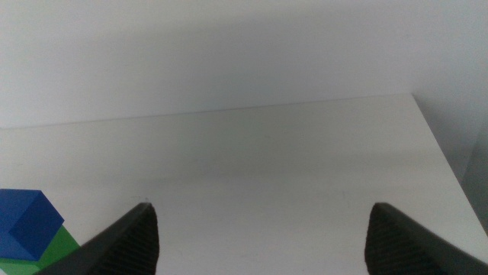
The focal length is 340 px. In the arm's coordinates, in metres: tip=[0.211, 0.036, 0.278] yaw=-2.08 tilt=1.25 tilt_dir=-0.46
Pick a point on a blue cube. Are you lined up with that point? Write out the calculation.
Blue cube: at (31, 220)
Going straight down, the gripper lands: below the picture
Error right in the picture ≈ -0.233 m
Error up in the picture ≈ 0.136 m
Picture right, in the arm's axes = (cos(yaw), sin(yaw)) = (cos(-2.08), sin(-2.08)) = (-0.487, -0.873)
Picture up, in the arm's axes = (-sin(yaw), cos(yaw)) = (0.873, -0.487)
Move = error right × picture right + error up × picture up = -0.233 × (-0.487, -0.873) + 0.136 × (0.873, -0.487) = (0.232, 0.137) m
Target = tip + move = (0.211, 0.036) + (0.232, 0.137) = (0.443, 0.173) m
Length of the move = √(0.232² + 0.137²) = 0.269 m
Lined up (within 0.02 m)? 0.269 ≥ 0.02, so no
